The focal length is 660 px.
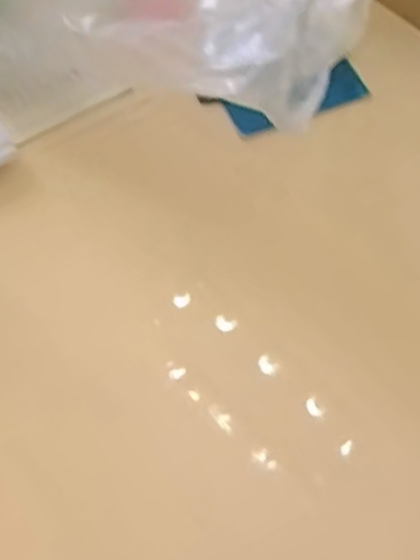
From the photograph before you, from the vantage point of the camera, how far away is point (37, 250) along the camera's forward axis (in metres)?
0.593

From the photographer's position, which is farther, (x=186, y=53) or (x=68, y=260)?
(x=68, y=260)

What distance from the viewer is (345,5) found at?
69.8 centimetres

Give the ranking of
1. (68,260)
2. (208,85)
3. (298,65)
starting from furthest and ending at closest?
(298,65)
(68,260)
(208,85)

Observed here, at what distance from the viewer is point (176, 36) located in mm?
540

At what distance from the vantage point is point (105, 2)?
1.807 ft

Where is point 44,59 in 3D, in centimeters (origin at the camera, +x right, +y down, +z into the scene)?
(-14.9, -19.7, 58.3)

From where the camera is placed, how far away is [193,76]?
52.8 centimetres

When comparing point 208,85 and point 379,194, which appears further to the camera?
point 379,194

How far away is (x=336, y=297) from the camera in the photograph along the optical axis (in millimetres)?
639

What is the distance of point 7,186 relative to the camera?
23.00 inches

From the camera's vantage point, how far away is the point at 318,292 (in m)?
0.640

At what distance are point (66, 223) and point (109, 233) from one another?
0.135 ft

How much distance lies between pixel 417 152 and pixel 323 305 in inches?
6.91

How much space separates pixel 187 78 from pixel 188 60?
15mm

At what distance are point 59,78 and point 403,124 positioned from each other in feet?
1.111

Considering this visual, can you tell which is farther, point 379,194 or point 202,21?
point 379,194

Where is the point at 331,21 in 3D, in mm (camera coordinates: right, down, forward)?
(117, -257, 689)

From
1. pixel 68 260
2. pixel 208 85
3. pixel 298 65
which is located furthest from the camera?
pixel 298 65

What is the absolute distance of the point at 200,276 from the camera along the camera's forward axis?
2.076ft

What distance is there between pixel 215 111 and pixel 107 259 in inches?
7.01

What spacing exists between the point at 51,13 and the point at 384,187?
1.118 feet

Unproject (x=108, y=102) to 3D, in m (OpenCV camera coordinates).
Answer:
(-0.100, -0.173, 0.643)
